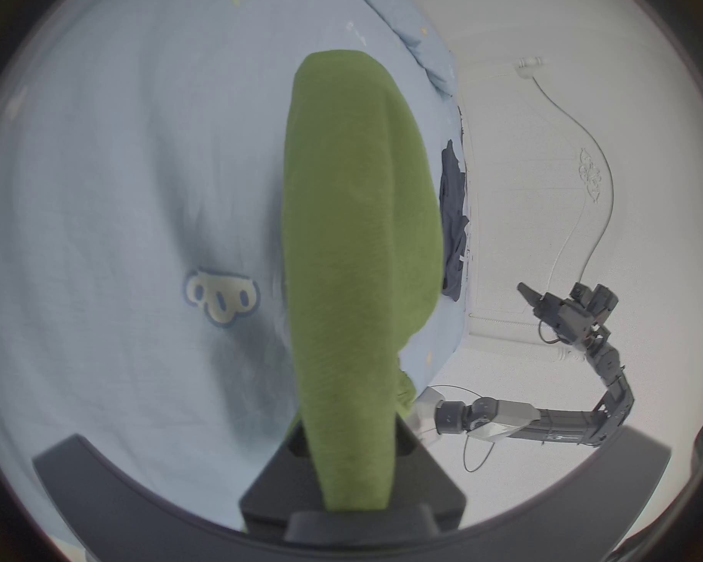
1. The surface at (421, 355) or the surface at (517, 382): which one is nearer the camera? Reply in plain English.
The surface at (421, 355) is closer.
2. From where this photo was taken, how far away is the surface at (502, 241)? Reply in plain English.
Somewhere near 67.7 cm.
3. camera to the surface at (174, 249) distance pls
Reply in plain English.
It's about 8.9 cm away.
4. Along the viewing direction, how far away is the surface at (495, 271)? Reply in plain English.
The camera is 70.0 cm from the surface at (495, 271).
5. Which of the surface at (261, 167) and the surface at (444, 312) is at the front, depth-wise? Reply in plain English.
Pretty sure it's the surface at (261, 167).
